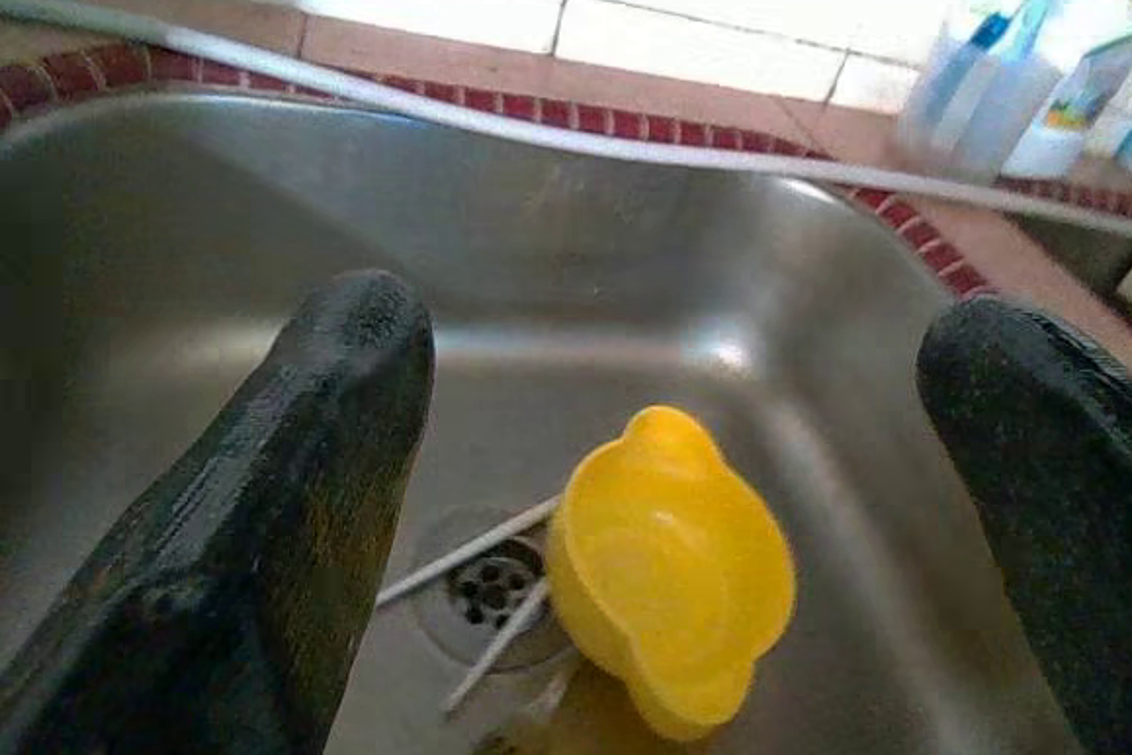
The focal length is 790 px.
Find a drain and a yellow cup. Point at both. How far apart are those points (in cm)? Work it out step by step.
Drain: at (489, 583), depth ≈ 35.0 cm
Yellow cup: at (669, 564), depth ≈ 33.0 cm
Difference in the image plane ≈ 8.1 cm
Depth difference = 35.0 − 33.0 = 2.0 cm
Total distance = √(difference in the image plane² + depth difference²) = √(8.1² + 2.0²) = 8.3 cm
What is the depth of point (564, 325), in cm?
44.6
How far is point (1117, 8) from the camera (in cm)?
44.5
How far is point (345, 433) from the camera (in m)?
0.07
